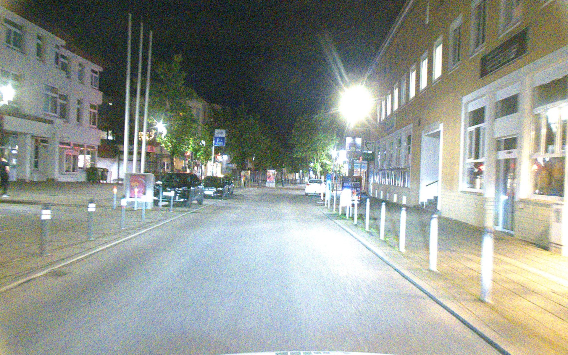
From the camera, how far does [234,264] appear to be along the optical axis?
8.19 meters

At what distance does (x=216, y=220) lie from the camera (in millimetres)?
16555

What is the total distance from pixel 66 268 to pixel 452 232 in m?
10.7

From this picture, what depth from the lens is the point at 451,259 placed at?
30.1 feet

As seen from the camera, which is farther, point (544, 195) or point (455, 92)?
point (455, 92)

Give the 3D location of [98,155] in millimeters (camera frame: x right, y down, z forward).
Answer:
(-19835, -1876, 49889)

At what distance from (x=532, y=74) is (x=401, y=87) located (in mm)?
18578

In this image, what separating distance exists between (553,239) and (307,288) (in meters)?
6.66

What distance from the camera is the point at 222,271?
24.8 feet

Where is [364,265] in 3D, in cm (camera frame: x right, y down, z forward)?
(137, 156, 861)

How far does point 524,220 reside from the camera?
41.3 ft

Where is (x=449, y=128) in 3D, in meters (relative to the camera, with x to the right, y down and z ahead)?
(6.60, -1.79, 19.59)

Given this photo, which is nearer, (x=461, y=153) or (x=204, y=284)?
(x=204, y=284)

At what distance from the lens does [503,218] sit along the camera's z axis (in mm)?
14609

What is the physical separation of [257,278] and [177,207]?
15143mm

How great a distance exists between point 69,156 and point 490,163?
38.2 metres

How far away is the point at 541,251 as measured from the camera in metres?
10.4

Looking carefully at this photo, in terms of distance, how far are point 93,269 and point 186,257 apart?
1.73m

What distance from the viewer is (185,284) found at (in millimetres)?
6717

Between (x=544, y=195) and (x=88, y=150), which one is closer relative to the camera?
(x=544, y=195)

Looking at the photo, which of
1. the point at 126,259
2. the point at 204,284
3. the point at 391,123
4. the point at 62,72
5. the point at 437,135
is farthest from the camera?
the point at 62,72

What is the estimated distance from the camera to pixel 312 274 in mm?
7551

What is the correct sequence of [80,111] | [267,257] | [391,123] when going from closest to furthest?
[267,257] → [391,123] → [80,111]
